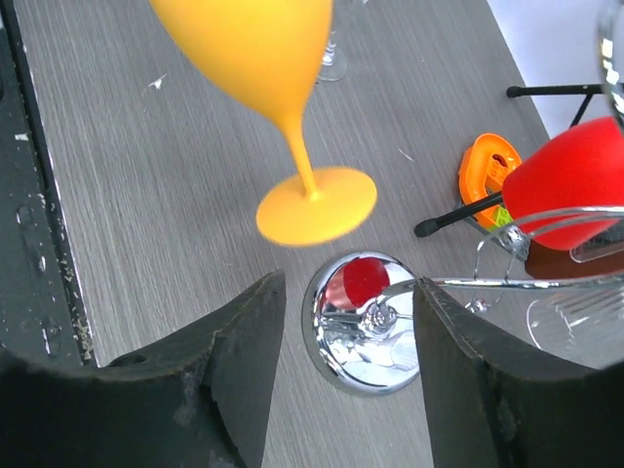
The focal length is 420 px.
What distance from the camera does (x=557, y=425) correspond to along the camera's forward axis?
4.6cm

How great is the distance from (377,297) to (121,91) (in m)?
0.308

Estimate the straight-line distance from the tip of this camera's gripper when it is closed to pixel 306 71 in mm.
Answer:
100

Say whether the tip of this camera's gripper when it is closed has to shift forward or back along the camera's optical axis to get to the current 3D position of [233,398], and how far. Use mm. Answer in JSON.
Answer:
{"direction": "back", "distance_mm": 63}

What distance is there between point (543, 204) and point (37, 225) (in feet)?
1.286

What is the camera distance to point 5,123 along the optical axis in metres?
0.364

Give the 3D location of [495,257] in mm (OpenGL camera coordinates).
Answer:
(246, -32, -541)

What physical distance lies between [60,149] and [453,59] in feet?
1.795

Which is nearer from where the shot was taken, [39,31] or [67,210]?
[67,210]

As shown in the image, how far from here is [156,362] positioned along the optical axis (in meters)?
0.073

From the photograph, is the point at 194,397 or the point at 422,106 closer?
the point at 194,397

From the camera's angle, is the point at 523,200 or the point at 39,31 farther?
the point at 39,31

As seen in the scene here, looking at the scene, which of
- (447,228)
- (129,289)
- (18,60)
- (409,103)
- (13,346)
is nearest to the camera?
(13,346)

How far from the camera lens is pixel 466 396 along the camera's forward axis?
0.235 feet

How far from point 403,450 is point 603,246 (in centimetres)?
34.3

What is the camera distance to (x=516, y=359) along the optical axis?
7.0cm

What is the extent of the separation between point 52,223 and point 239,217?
0.150m

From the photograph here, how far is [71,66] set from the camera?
401 millimetres

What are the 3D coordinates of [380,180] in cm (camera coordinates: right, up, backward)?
(8.4, 6.4, -50.3)

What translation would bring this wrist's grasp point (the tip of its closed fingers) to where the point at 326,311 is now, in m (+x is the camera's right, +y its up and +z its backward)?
(0.002, -0.057, -0.256)

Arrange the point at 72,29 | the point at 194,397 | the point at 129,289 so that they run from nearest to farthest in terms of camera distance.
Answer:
the point at 194,397, the point at 129,289, the point at 72,29

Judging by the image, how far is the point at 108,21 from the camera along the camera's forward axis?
0.429m

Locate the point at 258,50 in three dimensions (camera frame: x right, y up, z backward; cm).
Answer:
(-2.1, 7.4, -17.3)

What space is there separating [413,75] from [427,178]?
16.4 centimetres

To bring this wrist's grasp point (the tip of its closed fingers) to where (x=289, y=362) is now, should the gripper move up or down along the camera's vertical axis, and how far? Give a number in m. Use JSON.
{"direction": "down", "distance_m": 0.101}

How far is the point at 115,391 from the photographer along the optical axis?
0.048 m

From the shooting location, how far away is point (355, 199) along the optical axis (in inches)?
9.33
